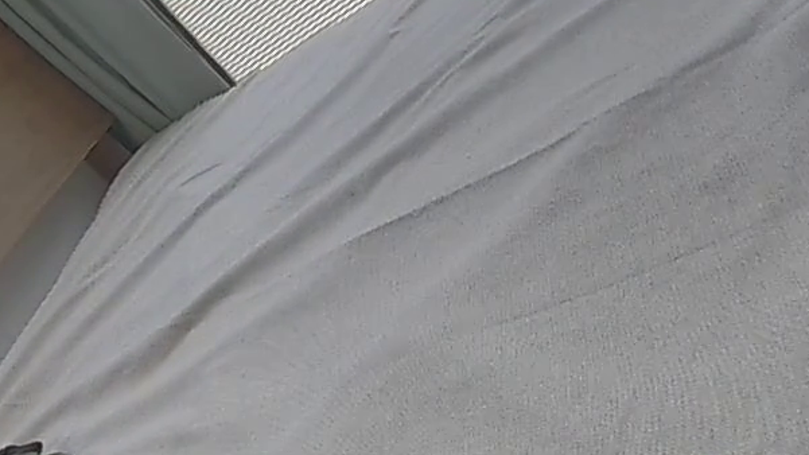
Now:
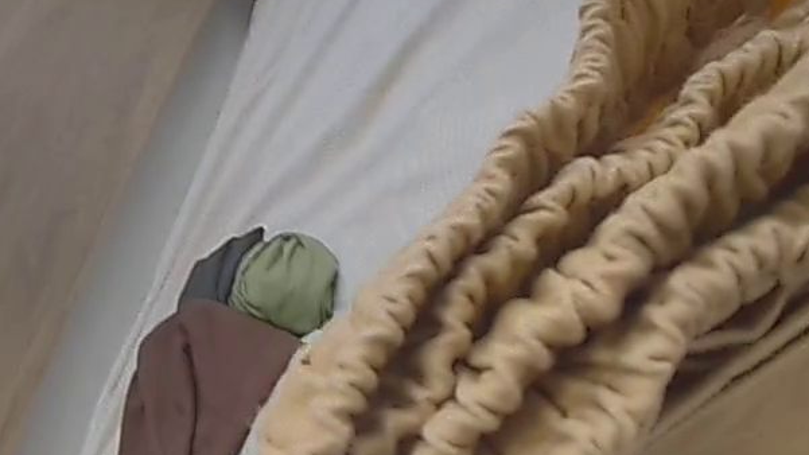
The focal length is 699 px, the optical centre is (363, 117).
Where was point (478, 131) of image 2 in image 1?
[247, 405]
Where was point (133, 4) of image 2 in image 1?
out of view
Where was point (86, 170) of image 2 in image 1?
out of view
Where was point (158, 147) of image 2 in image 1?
out of view
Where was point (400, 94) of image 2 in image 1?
[194, 342]
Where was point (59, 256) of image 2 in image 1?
out of view
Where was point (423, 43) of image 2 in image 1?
[226, 295]
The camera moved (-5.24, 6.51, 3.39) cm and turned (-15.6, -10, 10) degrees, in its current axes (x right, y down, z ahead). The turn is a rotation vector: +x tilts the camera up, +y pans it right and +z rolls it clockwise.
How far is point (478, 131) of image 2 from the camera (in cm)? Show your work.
In image 1: (247, 405)
Lens distortion: too large to triangulate
Estimated depth ~ 49.7 cm
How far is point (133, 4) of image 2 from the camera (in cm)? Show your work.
In image 1: out of view, so can't triangulate
Estimated depth ~ 123.9 cm
